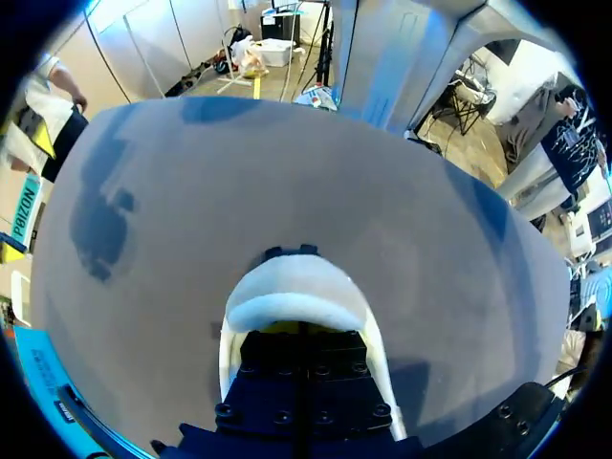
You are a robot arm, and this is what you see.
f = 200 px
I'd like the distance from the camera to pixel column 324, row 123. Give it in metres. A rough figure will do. 0.23 metres
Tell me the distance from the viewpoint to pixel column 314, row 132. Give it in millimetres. 228 millimetres
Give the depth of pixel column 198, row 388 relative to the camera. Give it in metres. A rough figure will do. 0.14 metres
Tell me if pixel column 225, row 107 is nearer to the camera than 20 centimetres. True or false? False
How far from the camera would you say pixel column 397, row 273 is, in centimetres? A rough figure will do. 18 centimetres
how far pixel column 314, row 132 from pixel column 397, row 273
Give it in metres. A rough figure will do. 0.19 metres
